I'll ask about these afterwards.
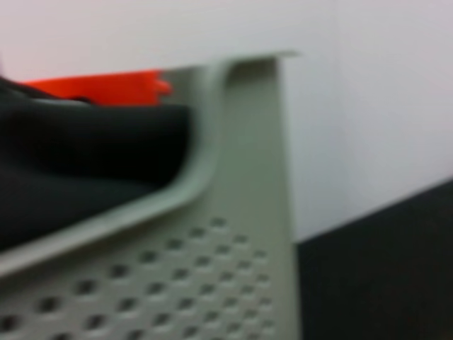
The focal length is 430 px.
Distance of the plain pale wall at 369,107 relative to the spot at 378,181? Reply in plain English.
The spot at 378,181 and the plain pale wall at 369,107 sit about 119 millimetres from each other.
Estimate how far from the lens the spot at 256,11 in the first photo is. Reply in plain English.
The spot at 256,11 in the first photo has a depth from the camera of 506 millimetres.
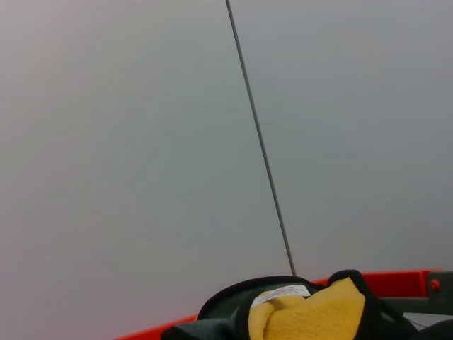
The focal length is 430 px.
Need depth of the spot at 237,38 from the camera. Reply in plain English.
The distance between the camera and the spot at 237,38 comes out to 561 millimetres.
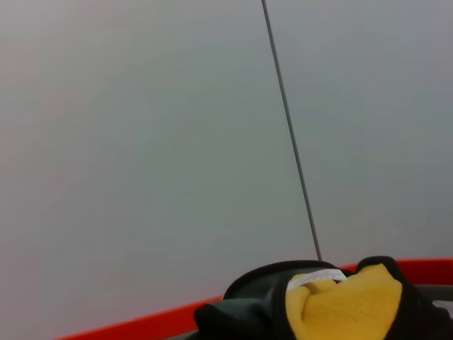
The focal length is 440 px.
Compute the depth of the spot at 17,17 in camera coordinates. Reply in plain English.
The z-distance from the camera to the spot at 17,17 is 491 millimetres.
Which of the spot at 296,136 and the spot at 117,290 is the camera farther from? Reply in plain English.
Of the spot at 296,136 and the spot at 117,290, the more distant from the viewpoint is the spot at 296,136.
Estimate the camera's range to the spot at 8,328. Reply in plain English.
From the look of it, the spot at 8,328 is 444 millimetres from the camera.
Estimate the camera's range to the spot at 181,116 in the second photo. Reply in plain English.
Along the camera's viewing axis, the spot at 181,116 in the second photo is 523 millimetres out.
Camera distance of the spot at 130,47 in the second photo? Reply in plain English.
The camera sees the spot at 130,47 in the second photo at a depth of 522 millimetres.
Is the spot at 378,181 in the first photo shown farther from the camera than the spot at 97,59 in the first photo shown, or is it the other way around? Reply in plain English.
Of the spot at 378,181 in the first photo shown and the spot at 97,59 in the first photo shown, the more distant from the viewpoint is the spot at 378,181 in the first photo shown.
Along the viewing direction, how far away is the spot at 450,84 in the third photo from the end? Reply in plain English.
The camera sees the spot at 450,84 in the third photo from the end at a depth of 696 millimetres.
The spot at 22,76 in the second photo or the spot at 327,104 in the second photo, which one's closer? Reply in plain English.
Of the spot at 327,104 in the second photo and the spot at 22,76 in the second photo, the camera is closer to the spot at 22,76 in the second photo.
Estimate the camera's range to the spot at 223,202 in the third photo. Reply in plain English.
The spot at 223,202 in the third photo is at a depth of 513 millimetres.
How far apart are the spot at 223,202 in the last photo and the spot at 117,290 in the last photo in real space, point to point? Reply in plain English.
From the spot at 223,202 in the last photo to the spot at 117,290 in the last photo it is 150 millimetres.
